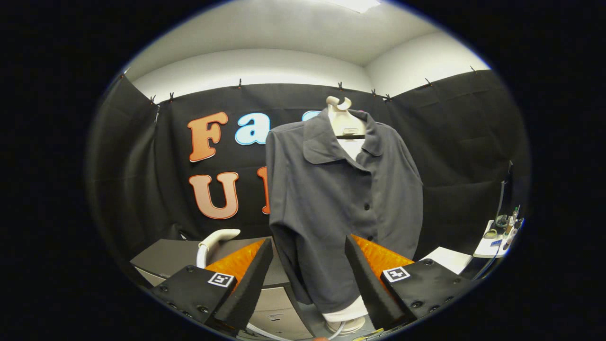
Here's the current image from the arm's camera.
How much distance separates the camera from the garment steamer at (x=214, y=240), in centimetres?
Answer:
About 41.9 cm from the camera.
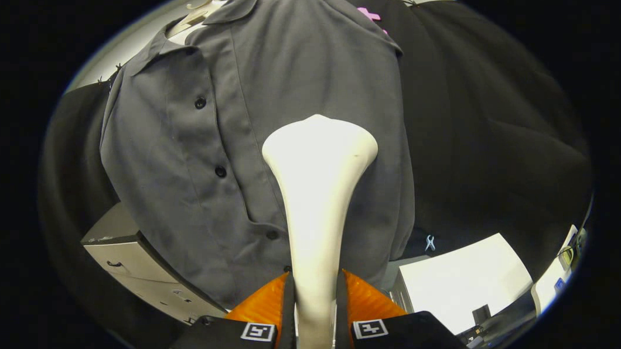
How much distance separates the camera from the white garment steamer at (x=316, y=211), in centimetres?
Answer:
About 12.9 cm from the camera.
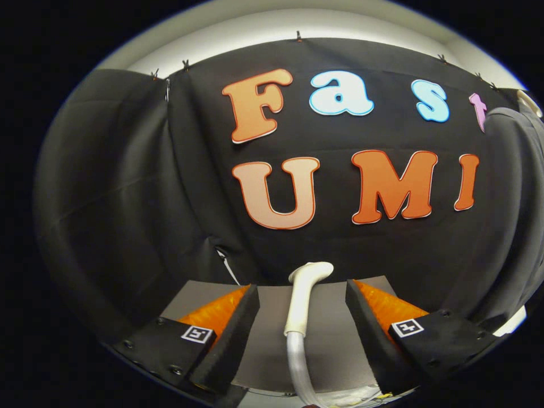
How much distance separates the camera from the white plastic garment steamer at (x=304, y=294), in centimetres?
Answer:
About 30.7 cm from the camera.
